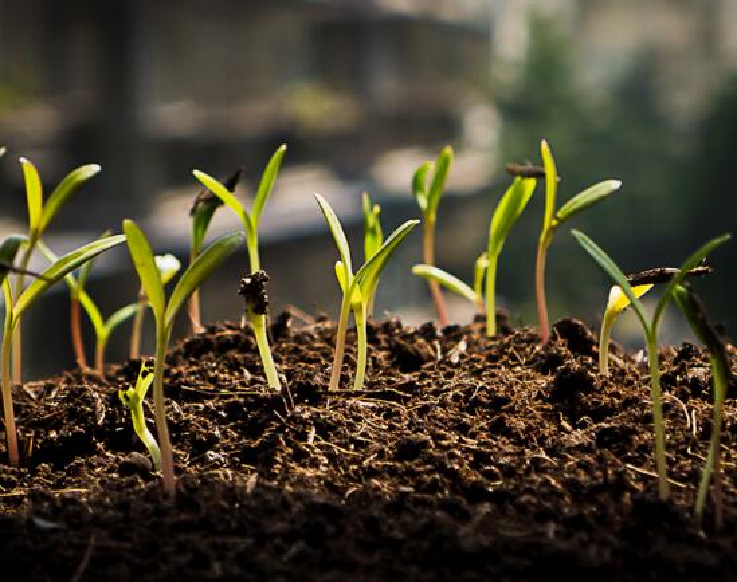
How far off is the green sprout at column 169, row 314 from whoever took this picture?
313mm
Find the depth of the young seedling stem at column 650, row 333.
308mm
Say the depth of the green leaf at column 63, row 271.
335mm
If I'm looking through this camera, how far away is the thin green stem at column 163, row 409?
322mm
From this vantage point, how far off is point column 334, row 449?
337mm
